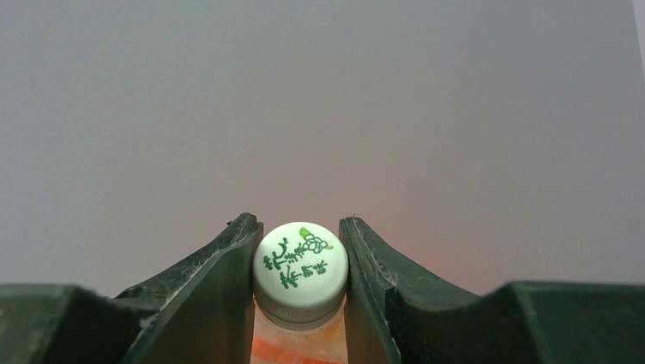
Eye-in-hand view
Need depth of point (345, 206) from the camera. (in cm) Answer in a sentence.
Point (345, 206) sits 47.9 centimetres from the camera.
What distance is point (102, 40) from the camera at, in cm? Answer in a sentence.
Point (102, 40) appears at a camera distance of 36.6 centimetres.
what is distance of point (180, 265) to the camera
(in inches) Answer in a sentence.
Point (180, 265) lies at roughly 3.6 inches from the camera.
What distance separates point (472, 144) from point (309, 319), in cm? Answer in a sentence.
The actual distance between point (472, 144) and point (309, 319) is close to 42.2 centimetres.
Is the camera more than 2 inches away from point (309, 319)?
yes
